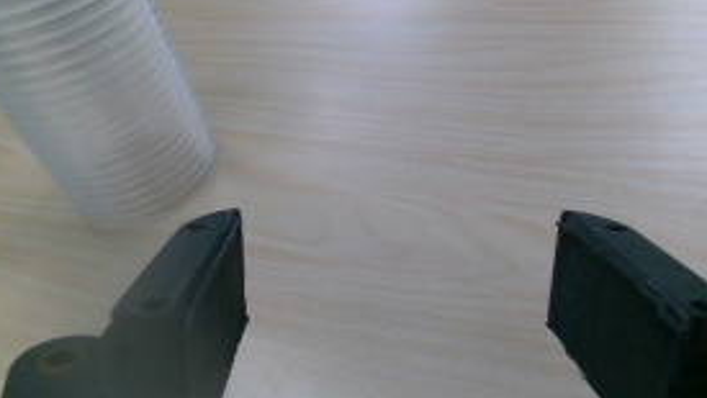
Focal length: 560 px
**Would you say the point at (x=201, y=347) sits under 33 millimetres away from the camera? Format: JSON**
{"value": false}

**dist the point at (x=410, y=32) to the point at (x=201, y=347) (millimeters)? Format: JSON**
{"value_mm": 269}

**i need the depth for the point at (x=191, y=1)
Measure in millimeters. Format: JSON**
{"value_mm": 402}

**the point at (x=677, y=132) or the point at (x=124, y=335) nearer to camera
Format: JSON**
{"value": "point at (x=124, y=335)"}

